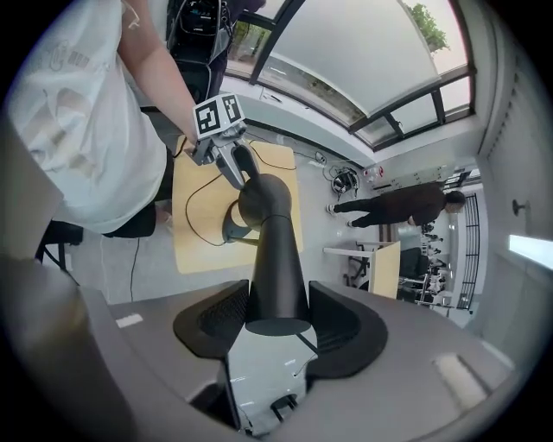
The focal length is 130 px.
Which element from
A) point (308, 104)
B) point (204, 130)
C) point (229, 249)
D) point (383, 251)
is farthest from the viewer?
point (308, 104)

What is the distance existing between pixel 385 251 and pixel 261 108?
2197 millimetres

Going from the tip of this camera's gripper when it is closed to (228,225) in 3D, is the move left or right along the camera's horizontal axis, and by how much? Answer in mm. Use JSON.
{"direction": "left", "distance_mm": 201}

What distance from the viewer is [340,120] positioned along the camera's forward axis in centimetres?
169.2

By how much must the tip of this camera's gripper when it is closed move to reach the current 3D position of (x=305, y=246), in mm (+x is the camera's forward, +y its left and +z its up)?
(1527, -367, -310)

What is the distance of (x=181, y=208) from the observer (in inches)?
18.30

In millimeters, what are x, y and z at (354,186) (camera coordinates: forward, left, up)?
(2104, -1383, 564)

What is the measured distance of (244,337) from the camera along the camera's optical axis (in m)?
1.180

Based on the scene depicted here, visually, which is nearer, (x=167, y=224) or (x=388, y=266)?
(x=167, y=224)

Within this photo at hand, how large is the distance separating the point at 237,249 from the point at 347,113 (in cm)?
241.5

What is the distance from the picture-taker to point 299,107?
4.537ft

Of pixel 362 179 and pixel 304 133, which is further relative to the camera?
pixel 362 179

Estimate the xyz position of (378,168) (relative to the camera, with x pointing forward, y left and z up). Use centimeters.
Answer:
(208.9, -196.8, 97.2)

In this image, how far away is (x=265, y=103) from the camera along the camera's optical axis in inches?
46.77

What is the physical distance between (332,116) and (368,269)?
2.872m

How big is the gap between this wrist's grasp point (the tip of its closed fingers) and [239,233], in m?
0.468

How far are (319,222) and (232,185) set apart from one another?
166.8cm

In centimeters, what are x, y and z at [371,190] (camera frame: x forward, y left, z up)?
(260.8, -216.9, 64.9)

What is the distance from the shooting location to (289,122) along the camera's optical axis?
1485 millimetres

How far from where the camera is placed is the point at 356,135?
1899mm

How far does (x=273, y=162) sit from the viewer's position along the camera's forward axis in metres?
0.672

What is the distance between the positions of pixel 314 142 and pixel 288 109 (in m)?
0.737

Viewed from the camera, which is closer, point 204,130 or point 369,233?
point 204,130

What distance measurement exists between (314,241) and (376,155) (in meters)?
2.304

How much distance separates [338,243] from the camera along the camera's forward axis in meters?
1.925

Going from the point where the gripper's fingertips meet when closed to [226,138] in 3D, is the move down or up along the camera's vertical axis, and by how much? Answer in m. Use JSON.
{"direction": "up", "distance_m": 0.214}

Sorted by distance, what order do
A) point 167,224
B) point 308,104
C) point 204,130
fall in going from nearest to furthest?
point 204,130 → point 167,224 → point 308,104
